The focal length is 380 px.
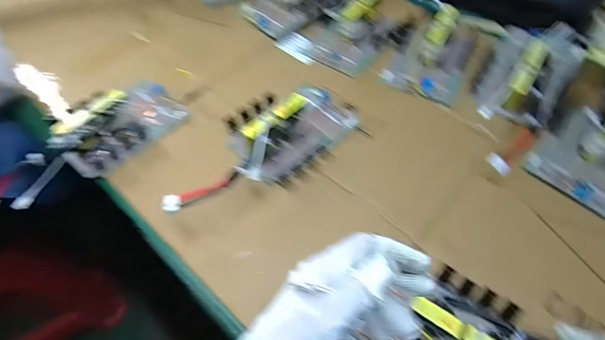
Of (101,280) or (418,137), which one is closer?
(418,137)

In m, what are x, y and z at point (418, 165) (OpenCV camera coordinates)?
(0.155, -0.007, 0.504)

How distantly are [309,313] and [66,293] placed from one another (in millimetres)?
1069

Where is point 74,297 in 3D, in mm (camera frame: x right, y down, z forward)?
(-626, 351, 1051)

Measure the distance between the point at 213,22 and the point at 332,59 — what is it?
0.240 meters

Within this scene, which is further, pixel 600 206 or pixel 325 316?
pixel 600 206

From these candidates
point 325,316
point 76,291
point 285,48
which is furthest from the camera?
point 76,291

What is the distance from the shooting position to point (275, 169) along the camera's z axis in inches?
19.66

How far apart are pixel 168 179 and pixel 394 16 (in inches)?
18.69

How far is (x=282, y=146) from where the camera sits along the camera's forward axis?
0.504 meters

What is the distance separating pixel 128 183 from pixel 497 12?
0.749 meters

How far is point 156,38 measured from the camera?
702mm

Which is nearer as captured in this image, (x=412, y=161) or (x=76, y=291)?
(x=412, y=161)

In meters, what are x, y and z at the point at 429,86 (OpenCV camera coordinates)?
(0.196, -0.130, 0.586)

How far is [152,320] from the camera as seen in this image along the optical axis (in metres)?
1.078

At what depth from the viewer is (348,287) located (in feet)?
0.791

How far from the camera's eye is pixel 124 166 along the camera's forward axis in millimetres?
513

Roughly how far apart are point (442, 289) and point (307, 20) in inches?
19.74

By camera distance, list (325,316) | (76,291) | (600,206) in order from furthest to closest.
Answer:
(76,291) → (600,206) → (325,316)

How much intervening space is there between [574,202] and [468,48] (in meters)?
0.280

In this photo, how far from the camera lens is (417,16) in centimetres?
66.7

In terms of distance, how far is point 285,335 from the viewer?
9.19 inches

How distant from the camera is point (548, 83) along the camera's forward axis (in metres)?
0.544
